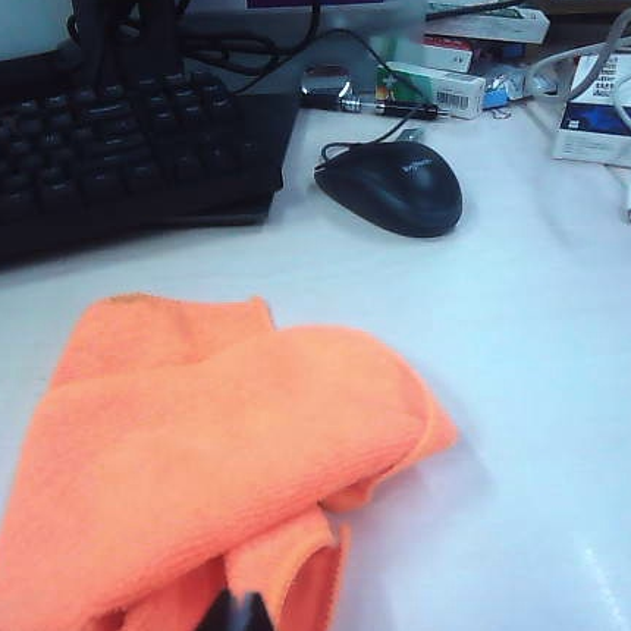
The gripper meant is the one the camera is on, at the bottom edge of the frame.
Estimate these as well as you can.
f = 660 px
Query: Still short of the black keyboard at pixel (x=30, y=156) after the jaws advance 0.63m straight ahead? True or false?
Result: false
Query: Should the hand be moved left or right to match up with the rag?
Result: That's left.
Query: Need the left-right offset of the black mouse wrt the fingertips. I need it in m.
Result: That's 0.059m right.
